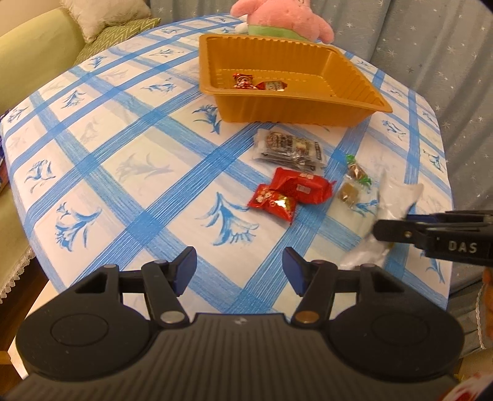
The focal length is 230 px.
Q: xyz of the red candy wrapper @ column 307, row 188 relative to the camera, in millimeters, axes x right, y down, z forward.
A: 64, -6, 214
